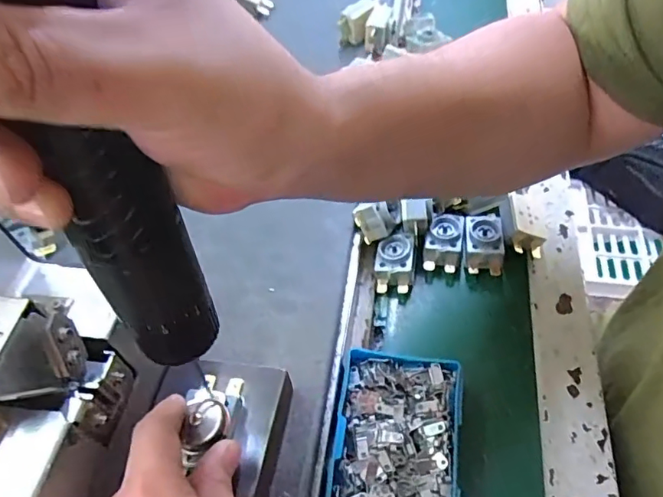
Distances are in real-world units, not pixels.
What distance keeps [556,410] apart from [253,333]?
0.19 meters

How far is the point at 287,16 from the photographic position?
0.56 metres

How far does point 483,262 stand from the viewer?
1.206 ft

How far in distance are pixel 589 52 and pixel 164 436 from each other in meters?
0.28

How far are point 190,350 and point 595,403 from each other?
0.24 metres

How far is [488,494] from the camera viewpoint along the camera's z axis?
0.999 feet

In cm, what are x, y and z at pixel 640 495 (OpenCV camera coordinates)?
(17.8, 14.3, 27.4)

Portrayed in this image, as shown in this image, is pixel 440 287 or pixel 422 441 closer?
pixel 422 441

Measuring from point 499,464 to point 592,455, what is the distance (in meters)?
0.06

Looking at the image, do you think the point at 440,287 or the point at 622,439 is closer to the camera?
the point at 622,439

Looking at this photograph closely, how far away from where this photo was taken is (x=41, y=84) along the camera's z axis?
0.350 feet

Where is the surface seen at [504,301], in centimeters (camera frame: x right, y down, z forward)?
(12.3, 3.8, 35.2)

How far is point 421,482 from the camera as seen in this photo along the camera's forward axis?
0.27 meters

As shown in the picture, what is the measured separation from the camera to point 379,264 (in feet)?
1.20

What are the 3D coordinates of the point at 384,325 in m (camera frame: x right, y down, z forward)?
(0.039, 0.056, 0.362)

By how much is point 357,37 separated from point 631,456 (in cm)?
41.8

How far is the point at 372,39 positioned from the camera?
48.4 centimetres

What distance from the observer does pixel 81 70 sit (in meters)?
0.11

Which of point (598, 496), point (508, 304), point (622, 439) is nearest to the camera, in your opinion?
point (598, 496)

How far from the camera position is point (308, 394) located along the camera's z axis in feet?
0.95

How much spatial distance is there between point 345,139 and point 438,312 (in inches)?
8.33

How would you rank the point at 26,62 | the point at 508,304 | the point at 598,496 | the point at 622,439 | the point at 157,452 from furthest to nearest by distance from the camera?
the point at 508,304 → the point at 622,439 → the point at 598,496 → the point at 157,452 → the point at 26,62
